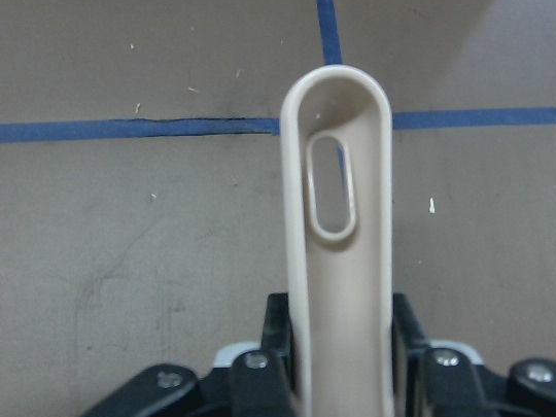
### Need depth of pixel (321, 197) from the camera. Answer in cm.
23.4

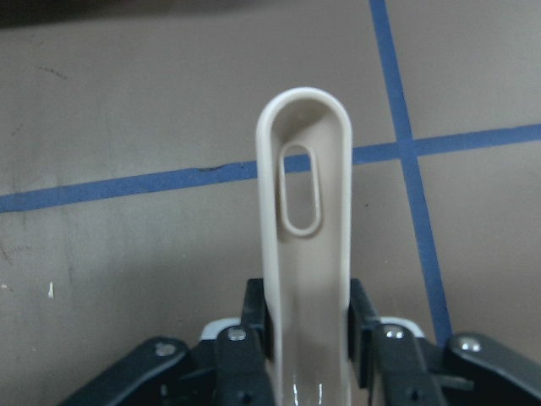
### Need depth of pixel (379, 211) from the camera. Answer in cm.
21.9

